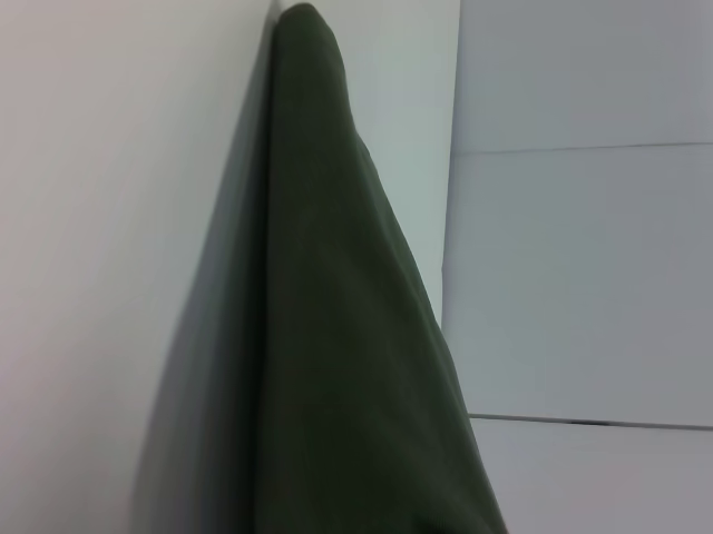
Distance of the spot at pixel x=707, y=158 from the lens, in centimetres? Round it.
88

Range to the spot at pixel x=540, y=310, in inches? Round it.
34

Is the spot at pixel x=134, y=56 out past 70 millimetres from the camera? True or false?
True

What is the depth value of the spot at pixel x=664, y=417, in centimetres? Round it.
78

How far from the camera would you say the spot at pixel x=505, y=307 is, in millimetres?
867

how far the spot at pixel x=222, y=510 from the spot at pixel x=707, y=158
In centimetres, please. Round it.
86

